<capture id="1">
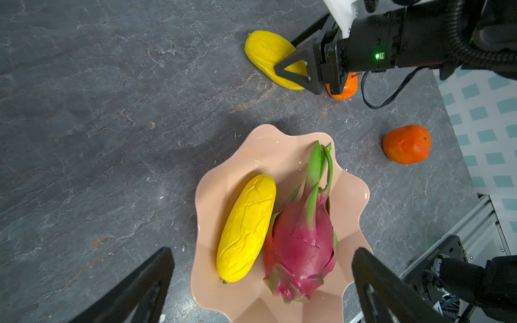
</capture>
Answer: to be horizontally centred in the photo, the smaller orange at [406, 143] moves left.
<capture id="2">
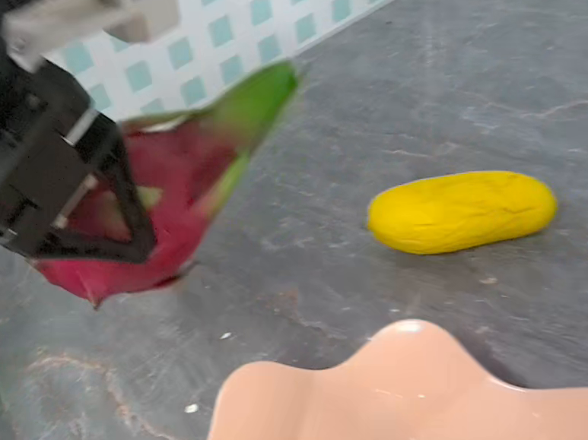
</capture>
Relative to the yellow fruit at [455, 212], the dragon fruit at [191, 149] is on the left in the image.
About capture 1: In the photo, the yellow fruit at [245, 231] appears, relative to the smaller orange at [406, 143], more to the left.
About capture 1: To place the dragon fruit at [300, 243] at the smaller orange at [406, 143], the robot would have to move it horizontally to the right in the image.
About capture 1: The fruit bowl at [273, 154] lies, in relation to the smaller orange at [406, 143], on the left side of it in the image.
